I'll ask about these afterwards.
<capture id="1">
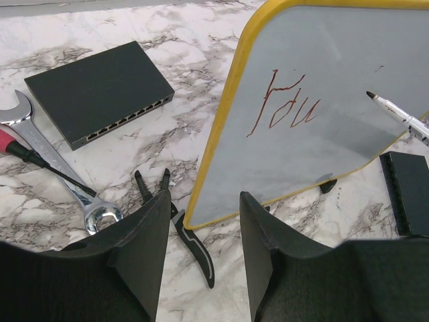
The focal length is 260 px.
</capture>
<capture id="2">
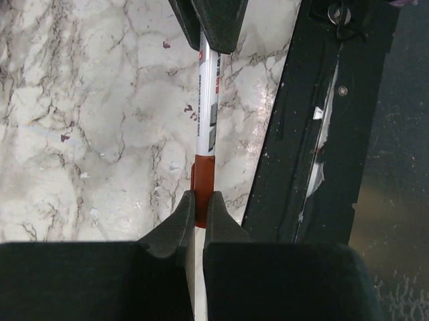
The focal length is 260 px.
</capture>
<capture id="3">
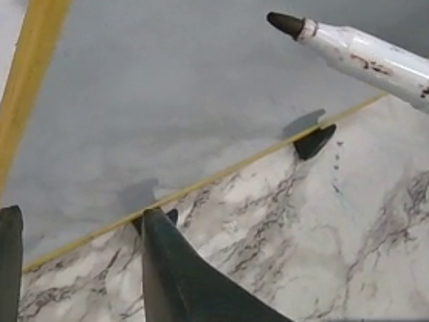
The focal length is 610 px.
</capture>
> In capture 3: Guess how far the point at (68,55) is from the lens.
0.132 meters
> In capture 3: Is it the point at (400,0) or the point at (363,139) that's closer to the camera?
The point at (400,0)
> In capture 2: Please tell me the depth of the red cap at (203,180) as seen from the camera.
0.141 meters
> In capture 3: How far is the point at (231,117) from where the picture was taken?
0.271 meters
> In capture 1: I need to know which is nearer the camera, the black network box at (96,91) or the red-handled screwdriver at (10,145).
The red-handled screwdriver
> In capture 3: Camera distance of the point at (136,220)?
0.345 meters
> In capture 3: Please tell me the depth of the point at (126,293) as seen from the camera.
0.341 meters
